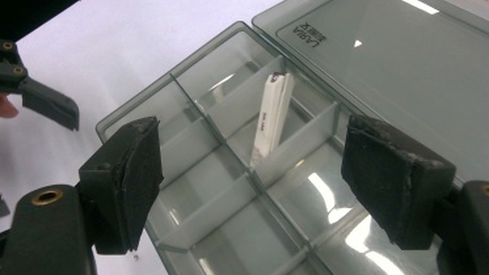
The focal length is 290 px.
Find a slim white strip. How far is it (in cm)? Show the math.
Location: (269, 119)
Edge pixels: (260, 116), (283, 121)
Span in pixels = sqrt((283 - 260)^2 + (121 - 116)^2) = 24 px
Real span ≈ 1.5 cm
Depth = focal length * real span / span in pixels = 290 * 1.5 / 24 = 18.1 cm
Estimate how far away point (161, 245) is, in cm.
15.5
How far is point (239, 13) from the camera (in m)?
0.270
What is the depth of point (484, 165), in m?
0.163
